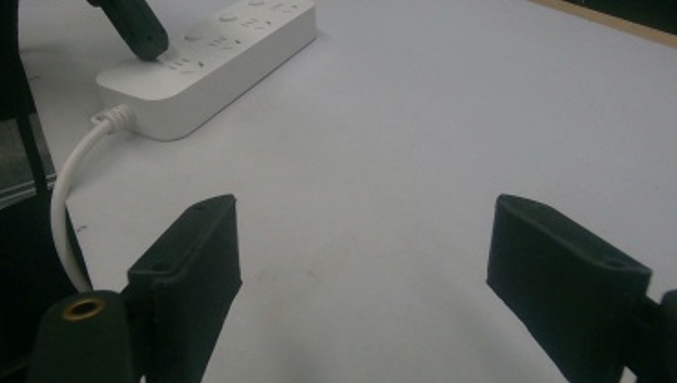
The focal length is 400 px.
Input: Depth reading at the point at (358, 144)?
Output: ~26.1 centimetres
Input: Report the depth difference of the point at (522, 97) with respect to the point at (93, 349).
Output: ~26.0 centimetres
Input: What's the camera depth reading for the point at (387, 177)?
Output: ~23.9 centimetres
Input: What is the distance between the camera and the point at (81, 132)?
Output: ~26.1 centimetres
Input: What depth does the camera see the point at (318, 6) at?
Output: ~44.8 centimetres
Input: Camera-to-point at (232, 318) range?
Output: ~16.8 centimetres
